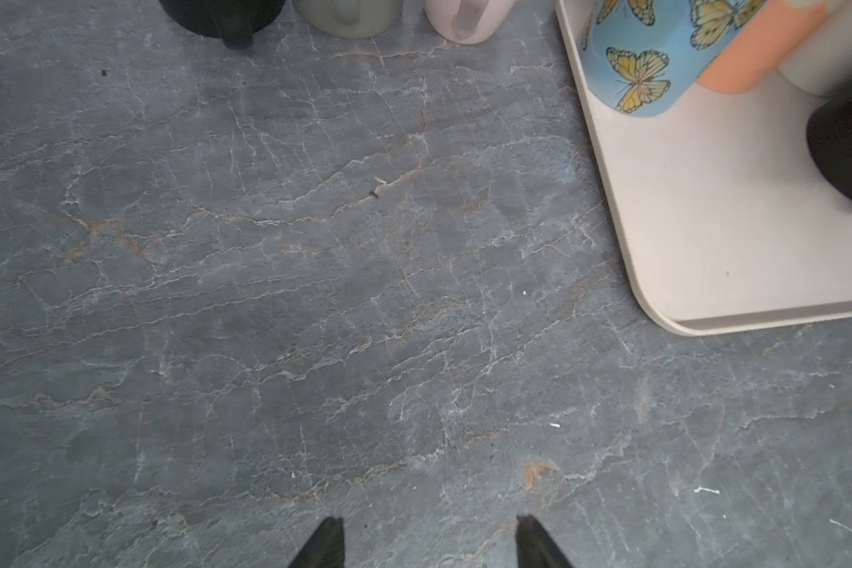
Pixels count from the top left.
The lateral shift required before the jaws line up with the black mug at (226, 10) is 9.8 centimetres to the left.
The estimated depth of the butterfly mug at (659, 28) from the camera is 21.4 centimetres.
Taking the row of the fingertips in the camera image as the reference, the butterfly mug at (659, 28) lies above it.
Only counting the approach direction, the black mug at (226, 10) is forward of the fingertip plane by 16.8 centimetres.
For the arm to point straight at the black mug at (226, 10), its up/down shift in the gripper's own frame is 13.3 centimetres up.
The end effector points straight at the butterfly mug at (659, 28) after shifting 13.4 centimetres to the right and 13.2 centimetres up.
